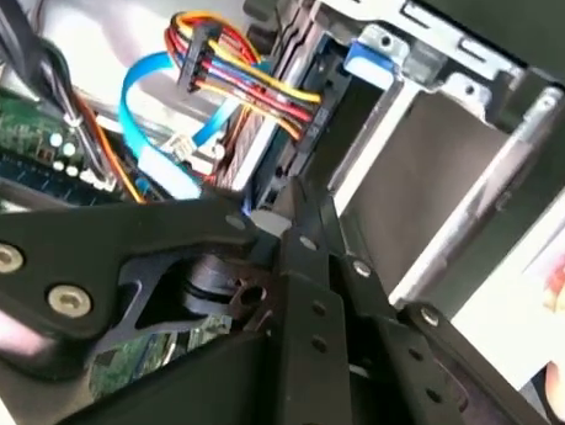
Q1. Quick one: depth of point [249, 361]? Reply in plain English.
A1. Point [249, 361] sits 8.2 centimetres from the camera.

Q2. Is point [555, 5] set back farther from the camera than point [548, 165]?
A2. No.

Q3. Give the 3D distance separating point [149, 212] and point [351, 173]. Reply in plain English.
A3. The distance from point [149, 212] to point [351, 173] is 10.8 centimetres.

Q4. How far is point [149, 212] from me, looking through this camera? Reply in plain English.
A4. Seen from the camera, point [149, 212] lies at a depth of 10.0 centimetres.

Q5. Is point [159, 44] nearer the camera than point [351, 173] is?
A5. No.

